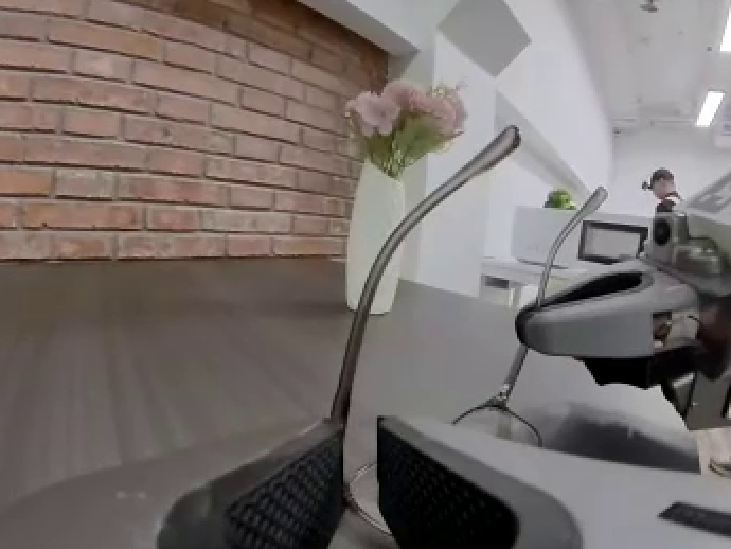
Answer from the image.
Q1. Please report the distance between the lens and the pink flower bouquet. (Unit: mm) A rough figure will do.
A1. About 357 mm.

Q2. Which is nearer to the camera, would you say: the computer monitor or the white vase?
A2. The white vase.

